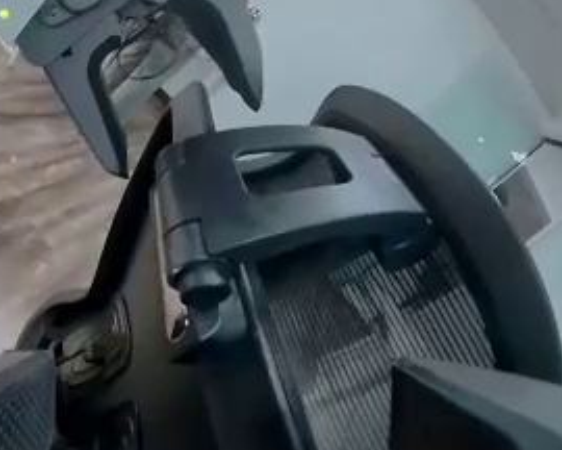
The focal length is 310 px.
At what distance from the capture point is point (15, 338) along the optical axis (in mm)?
718

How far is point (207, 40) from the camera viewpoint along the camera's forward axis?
19.4cm

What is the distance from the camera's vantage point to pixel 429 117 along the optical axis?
2306 millimetres

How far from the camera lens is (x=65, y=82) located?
0.462ft

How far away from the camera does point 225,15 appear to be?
0.165 metres

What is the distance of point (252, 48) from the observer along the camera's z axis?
18.6 centimetres

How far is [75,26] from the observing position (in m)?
0.126
